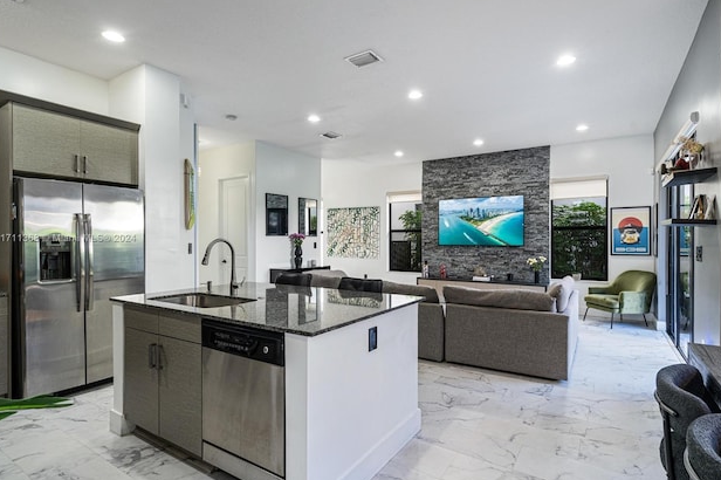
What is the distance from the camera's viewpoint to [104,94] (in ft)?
13.0

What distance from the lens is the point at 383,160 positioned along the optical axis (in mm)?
8136

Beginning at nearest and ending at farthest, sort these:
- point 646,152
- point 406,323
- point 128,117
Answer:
point 406,323, point 128,117, point 646,152

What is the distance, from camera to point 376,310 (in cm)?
216

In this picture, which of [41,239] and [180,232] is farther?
[180,232]

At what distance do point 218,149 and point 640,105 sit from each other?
631cm

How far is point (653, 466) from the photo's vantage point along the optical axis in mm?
2260

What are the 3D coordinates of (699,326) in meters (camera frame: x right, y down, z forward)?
(2.83, 0.72, 3.31)

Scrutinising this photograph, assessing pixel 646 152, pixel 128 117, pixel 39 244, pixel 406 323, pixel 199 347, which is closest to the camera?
pixel 199 347

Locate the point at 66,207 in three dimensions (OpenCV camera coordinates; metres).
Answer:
(-2.37, -0.26, 3.19)

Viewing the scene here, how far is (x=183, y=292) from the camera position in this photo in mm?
2882

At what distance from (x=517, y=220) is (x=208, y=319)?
6.24 metres

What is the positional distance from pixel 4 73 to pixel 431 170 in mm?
6529

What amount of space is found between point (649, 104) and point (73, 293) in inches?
251

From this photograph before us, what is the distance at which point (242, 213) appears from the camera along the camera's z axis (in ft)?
22.1

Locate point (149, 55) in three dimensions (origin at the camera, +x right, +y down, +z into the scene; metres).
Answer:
(-1.85, -1.61, 3.46)

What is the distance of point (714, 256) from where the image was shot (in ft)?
9.20

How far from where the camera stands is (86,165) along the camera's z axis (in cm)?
340

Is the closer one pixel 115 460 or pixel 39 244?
pixel 115 460

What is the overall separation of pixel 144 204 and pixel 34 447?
79.2 inches

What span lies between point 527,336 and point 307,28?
10.6 feet

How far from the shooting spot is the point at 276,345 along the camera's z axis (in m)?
1.81

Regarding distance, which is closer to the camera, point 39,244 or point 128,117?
point 39,244
